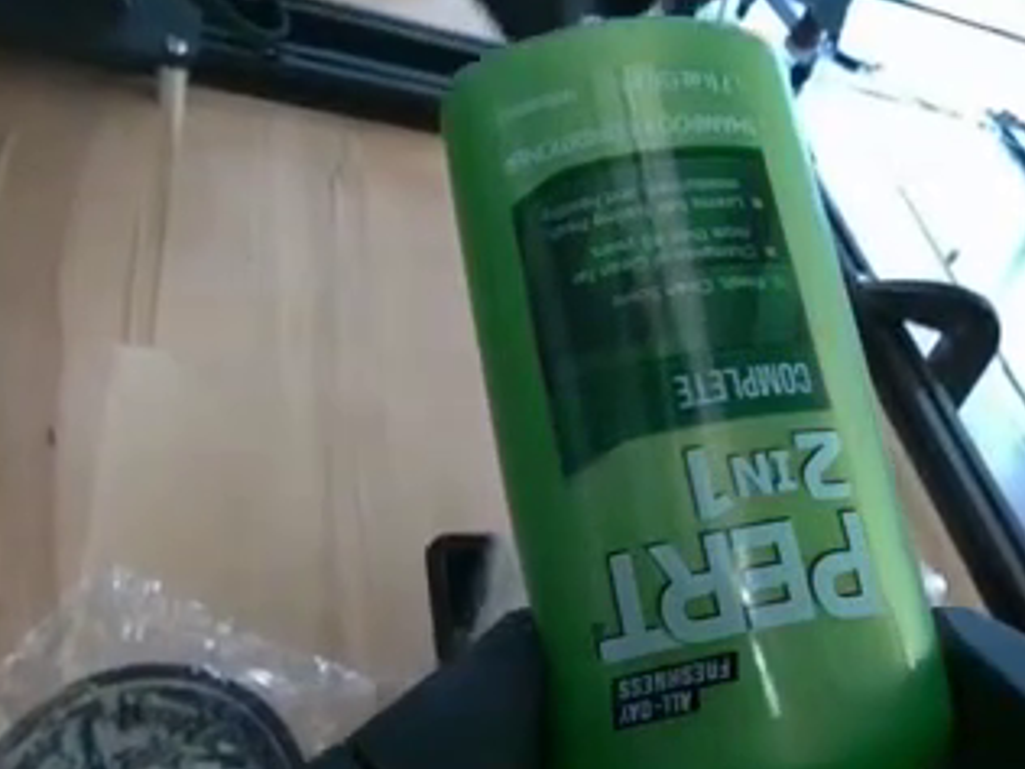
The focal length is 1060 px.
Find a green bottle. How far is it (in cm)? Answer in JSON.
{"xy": [718, 559], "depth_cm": 9.2}
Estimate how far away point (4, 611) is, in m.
0.27
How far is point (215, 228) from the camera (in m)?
0.40
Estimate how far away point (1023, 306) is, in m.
2.58
